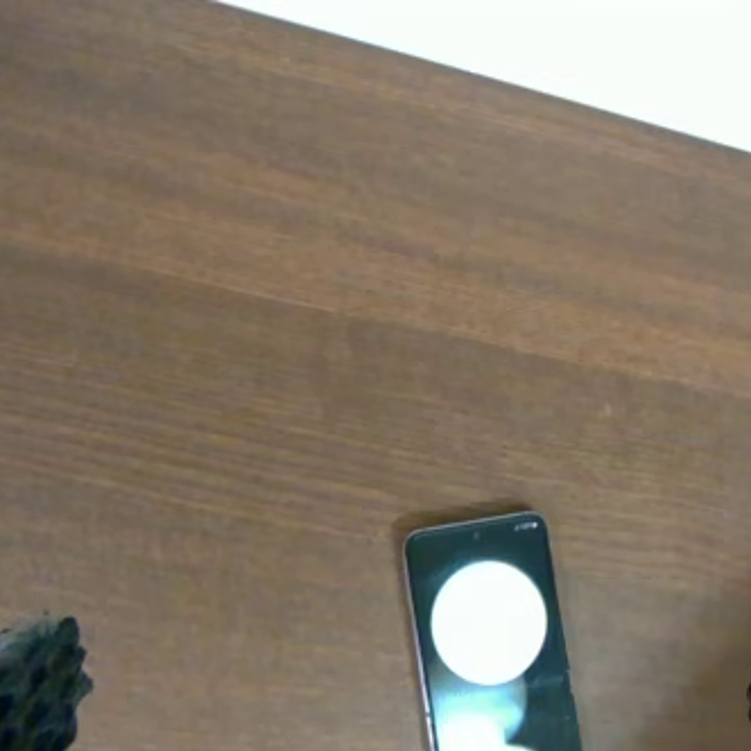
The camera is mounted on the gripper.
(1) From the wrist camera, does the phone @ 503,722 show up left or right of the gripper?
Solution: right
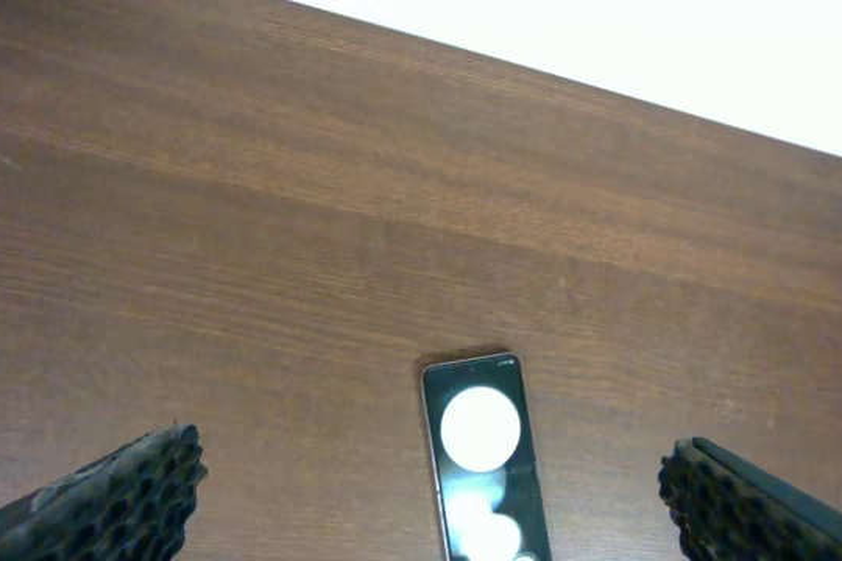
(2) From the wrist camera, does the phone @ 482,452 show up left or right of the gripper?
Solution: right
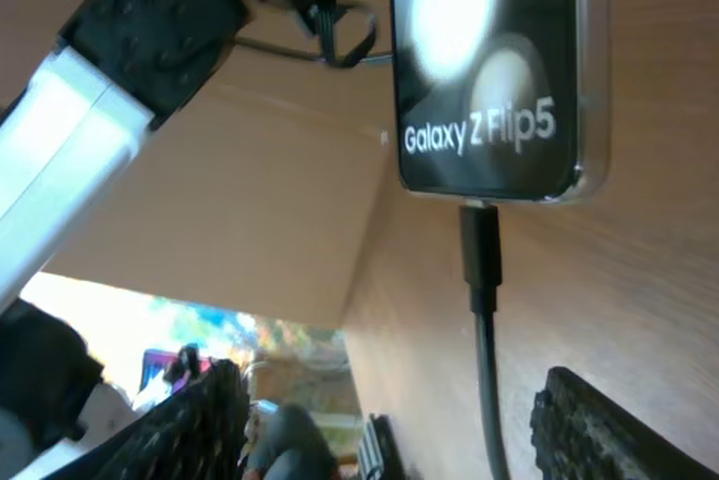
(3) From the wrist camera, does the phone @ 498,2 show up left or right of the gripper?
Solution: right
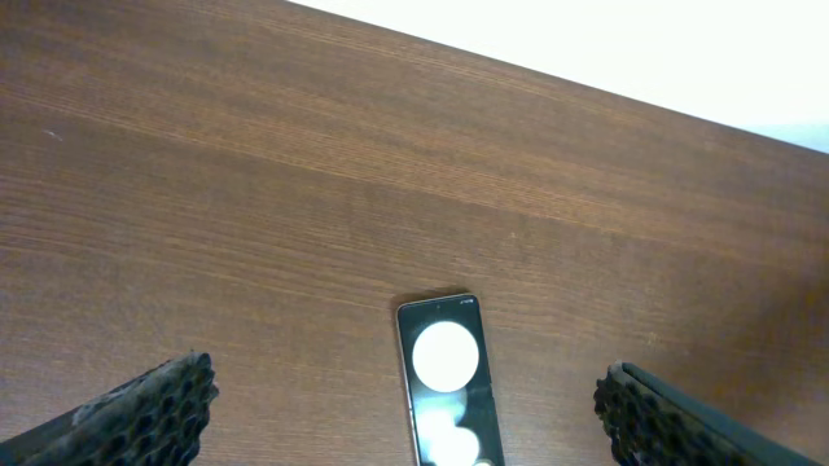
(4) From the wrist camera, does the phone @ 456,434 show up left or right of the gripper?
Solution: right
